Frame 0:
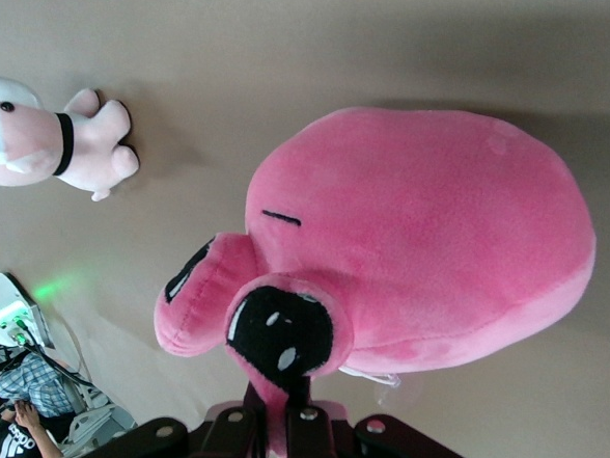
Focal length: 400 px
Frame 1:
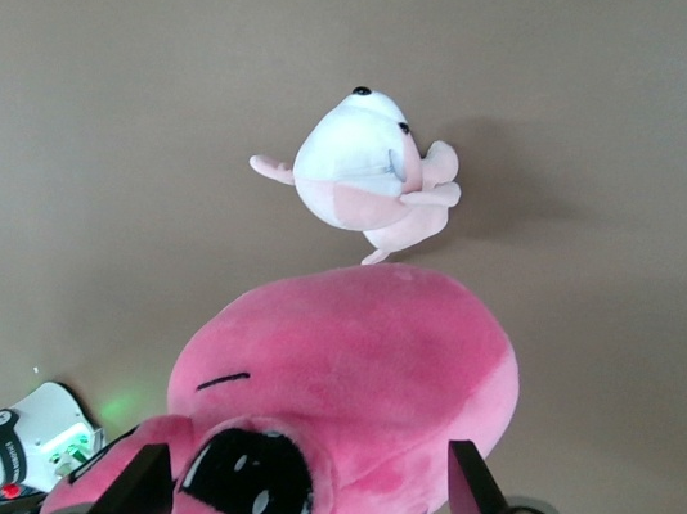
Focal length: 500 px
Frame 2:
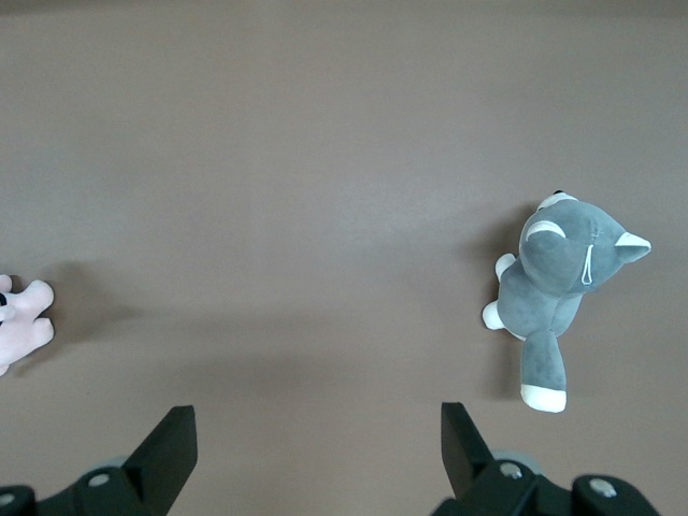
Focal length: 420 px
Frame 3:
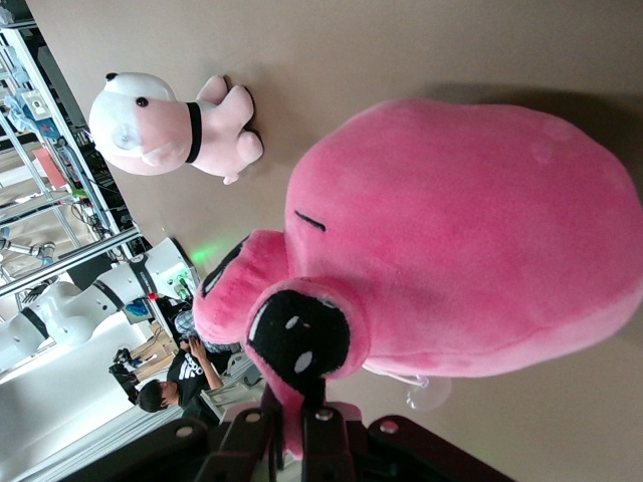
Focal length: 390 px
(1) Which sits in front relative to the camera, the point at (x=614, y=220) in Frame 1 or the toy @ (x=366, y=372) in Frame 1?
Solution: the toy @ (x=366, y=372) in Frame 1
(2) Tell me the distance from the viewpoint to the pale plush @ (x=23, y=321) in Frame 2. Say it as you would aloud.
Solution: five hundred fifty-three millimetres
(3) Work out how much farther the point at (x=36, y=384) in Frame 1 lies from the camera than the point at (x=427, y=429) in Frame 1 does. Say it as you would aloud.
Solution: seven hundred ninety millimetres
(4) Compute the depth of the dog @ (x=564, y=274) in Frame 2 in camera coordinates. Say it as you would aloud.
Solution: four hundred seventy-nine millimetres
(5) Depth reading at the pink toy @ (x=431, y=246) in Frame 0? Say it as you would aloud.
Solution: one hundred sixty-four millimetres
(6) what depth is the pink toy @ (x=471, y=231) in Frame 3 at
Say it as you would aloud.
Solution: one hundred fifty-five millimetres
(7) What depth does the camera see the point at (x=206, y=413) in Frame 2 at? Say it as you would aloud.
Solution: six hundred eleven millimetres
